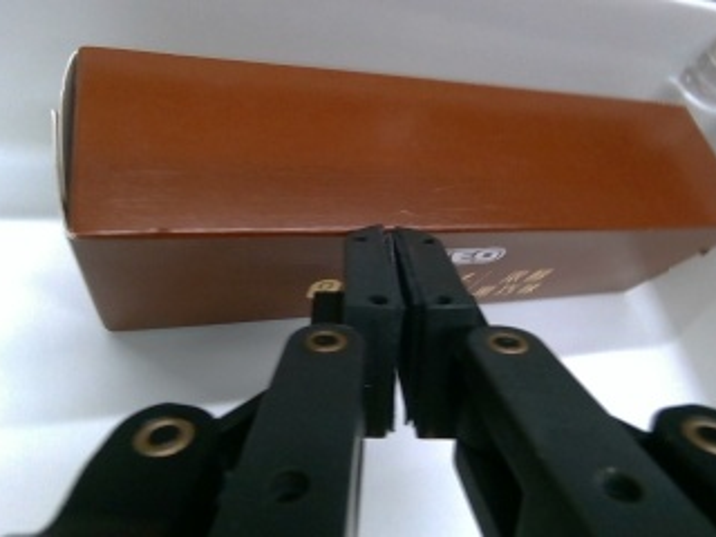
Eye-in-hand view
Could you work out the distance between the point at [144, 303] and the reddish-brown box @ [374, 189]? 6.1 cm
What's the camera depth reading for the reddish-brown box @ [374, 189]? 10.9 cm
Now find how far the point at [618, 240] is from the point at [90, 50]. 13.9 cm
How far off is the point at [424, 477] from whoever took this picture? 13.7 cm
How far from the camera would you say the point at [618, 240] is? 13.5 cm
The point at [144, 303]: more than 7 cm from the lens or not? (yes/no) yes
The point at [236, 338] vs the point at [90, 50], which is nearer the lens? the point at [90, 50]
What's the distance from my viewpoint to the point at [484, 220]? 11.4 cm
